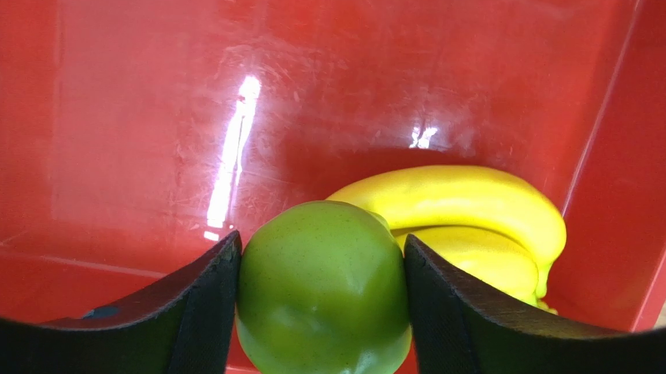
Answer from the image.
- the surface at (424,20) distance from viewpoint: 24.3 centimetres
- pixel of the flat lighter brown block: Not visible
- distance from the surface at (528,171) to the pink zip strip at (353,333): Pink zip strip not visible
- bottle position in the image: Not in view
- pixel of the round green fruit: (324,298)
